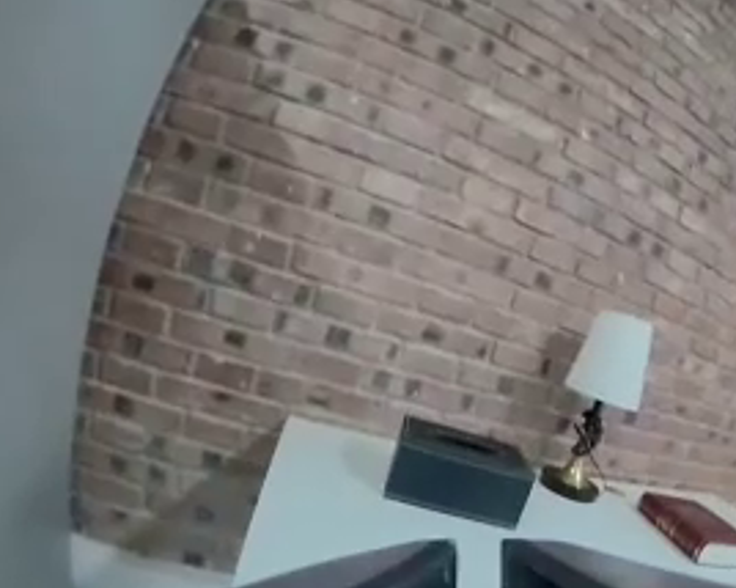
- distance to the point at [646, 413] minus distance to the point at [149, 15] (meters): 0.32
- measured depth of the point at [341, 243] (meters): 0.76
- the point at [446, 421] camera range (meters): 0.80
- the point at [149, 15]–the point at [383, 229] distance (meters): 0.50
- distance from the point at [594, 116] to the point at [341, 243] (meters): 0.61
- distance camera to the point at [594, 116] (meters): 0.78
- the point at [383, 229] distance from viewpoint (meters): 0.77
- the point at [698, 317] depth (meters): 0.84
